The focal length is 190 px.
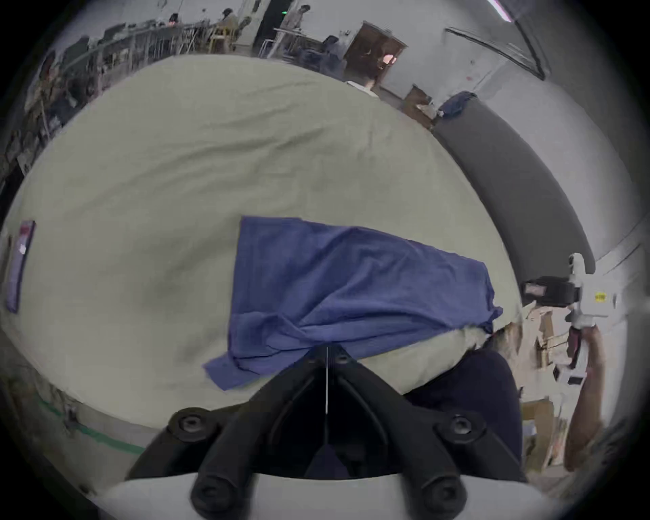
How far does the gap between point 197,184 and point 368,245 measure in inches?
10.09

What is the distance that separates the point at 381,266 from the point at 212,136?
0.359 meters

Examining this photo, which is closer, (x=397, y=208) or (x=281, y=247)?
(x=281, y=247)

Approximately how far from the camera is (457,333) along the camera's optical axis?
299mm

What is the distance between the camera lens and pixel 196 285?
0.544 feet

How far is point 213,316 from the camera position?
16.2cm

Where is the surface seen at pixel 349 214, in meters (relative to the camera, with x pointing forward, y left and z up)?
(0.298, -0.038, 0.073)

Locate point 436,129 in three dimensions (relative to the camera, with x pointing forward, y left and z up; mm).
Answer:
(1130, -887, 1046)

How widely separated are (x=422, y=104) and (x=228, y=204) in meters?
5.314

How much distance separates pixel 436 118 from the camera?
10.950 feet

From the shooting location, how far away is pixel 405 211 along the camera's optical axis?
0.381m

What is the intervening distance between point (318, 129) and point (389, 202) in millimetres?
245

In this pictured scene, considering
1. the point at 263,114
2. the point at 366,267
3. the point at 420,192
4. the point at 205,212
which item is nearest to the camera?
the point at 205,212

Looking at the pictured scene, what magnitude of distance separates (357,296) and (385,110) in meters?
1.118

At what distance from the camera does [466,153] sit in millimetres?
945

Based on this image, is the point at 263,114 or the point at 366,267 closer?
the point at 366,267

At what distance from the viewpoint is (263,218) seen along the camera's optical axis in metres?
0.229

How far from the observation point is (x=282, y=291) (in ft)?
0.667

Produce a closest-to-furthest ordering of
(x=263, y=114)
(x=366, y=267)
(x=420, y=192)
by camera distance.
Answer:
(x=366, y=267)
(x=263, y=114)
(x=420, y=192)

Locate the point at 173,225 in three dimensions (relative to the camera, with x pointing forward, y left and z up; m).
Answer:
(0.176, 0.175, 0.041)

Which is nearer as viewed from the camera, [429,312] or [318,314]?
[318,314]

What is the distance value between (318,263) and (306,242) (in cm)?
3.0

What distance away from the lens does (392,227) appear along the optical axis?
0.334 meters
